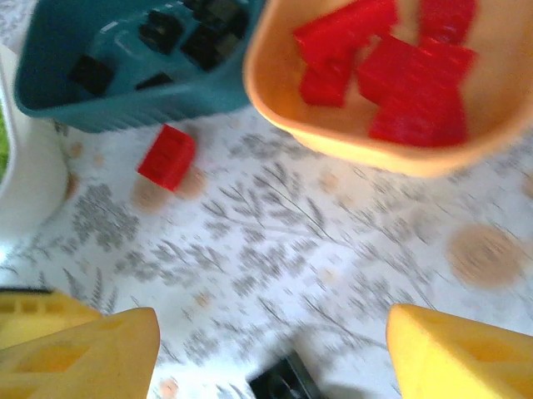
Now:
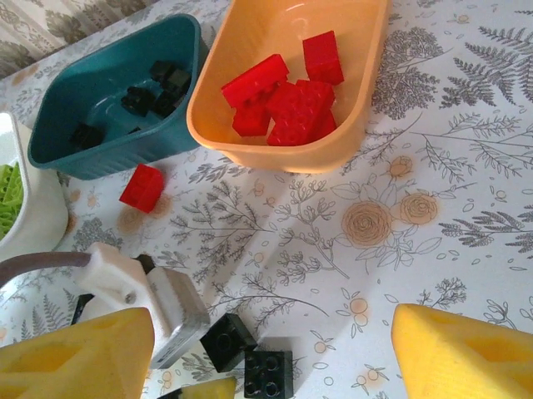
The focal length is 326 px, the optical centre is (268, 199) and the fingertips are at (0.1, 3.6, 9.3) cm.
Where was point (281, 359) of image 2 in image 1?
out of view
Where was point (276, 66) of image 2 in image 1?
[384, 12]
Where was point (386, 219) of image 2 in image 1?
[514, 255]
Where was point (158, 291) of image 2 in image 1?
out of view
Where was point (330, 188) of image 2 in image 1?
[433, 198]
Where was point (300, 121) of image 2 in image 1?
[422, 111]
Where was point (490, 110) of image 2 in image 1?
out of view
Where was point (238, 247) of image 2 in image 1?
[296, 257]
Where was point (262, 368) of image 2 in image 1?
out of view
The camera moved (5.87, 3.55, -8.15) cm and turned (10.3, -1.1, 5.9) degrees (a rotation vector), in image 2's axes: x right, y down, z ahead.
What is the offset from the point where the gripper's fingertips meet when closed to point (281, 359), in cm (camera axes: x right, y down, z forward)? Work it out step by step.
Match in image 1: out of view, so can't triangulate
Depth ≈ 23.1 cm
Right of the camera ≈ 0.9 cm
Down from the camera ≈ 11.5 cm
Offset = (right, down, depth) - fingertips = (0.9, 11.5, 23.1) - (0.1, 3.6, 9.3) = (0.8, 7.9, 13.8) cm
If I closed now, would that point be between the fingertips? no
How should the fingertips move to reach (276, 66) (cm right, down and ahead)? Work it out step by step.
Match in image 1: (384, 12)
Lens distortion: small
Corrected for the turn = (384, 12) rotated by (-10.3, 1.1, -5.9) degrees = (366, 72)
Disparity in x = 366 - 276 = 90 px
Pixels from centre = 366 - 268 = 98 px
Depth = (focal length * move right - pixels from centre * move ahead) / disparity = (326 * 5.87 - 98 * (-8.15)) / 90 = (1913.62 - (-798.7)) / 90 = 2712.32 / 90 = 30.1 cm
Right of the camera = (x - centre x) * depth / focal length = (276 - 268) * 30.1 / 326 = 0.7 cm
Down from the camera = (y - centre y) * depth / focal length = (66 - 199) * 30.1 / 326 = -12.3 cm
Offset = (right, down, depth) - fingertips = (0.7, -12.3, 30.1) - (0.1, 3.6, 9.3) = (0.6, -15.9, 20.8) cm
If I closed now, would that point be between the fingertips? no
